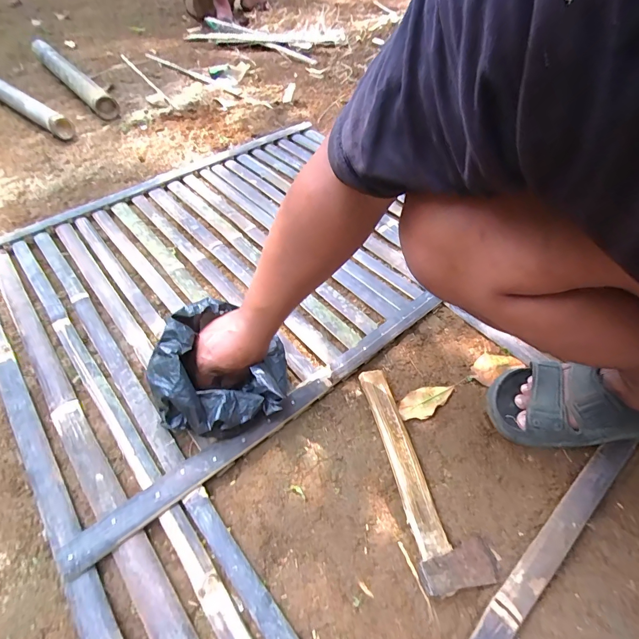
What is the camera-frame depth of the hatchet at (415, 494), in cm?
46.9
